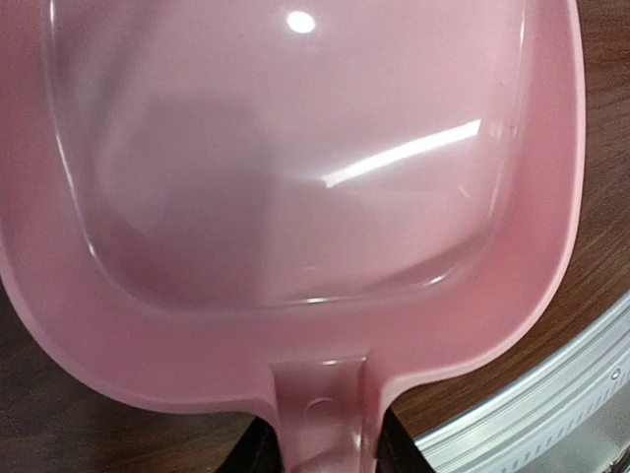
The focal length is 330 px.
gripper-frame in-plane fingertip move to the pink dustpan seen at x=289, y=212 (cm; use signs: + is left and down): [1, -6]
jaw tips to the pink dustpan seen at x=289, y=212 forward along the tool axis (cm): 2
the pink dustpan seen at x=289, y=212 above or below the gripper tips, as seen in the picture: above
